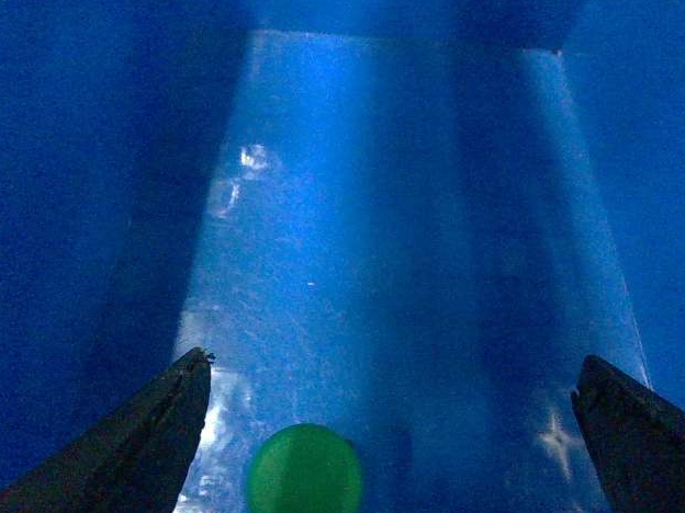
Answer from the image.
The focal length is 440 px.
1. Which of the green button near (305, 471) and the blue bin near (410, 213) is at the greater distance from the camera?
The blue bin.
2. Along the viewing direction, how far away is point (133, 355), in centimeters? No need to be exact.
24 cm.
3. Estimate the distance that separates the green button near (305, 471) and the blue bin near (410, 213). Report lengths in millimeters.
196 mm.
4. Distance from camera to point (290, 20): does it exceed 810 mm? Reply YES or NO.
NO.
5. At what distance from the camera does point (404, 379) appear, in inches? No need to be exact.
10 in.
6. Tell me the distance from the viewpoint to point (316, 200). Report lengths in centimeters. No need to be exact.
30 cm.
